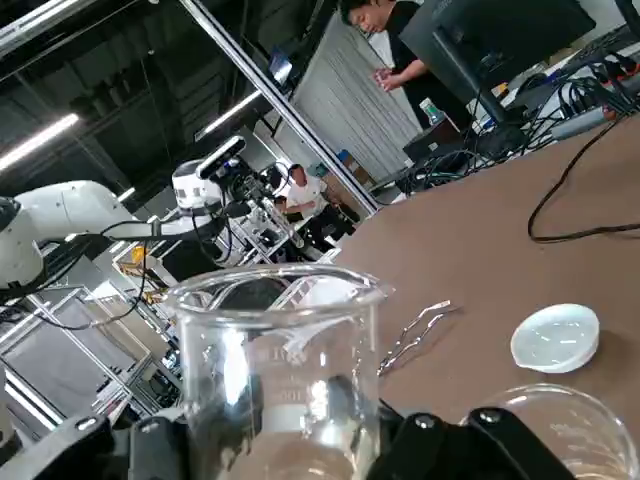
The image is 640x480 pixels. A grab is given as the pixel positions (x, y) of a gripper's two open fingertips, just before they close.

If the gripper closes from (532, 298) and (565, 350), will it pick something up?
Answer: No

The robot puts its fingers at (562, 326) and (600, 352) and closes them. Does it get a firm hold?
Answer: No

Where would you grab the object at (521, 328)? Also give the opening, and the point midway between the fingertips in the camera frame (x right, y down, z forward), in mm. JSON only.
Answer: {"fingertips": [[513, 378], [619, 320]], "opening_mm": 89, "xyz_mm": [190, 85, 301]}

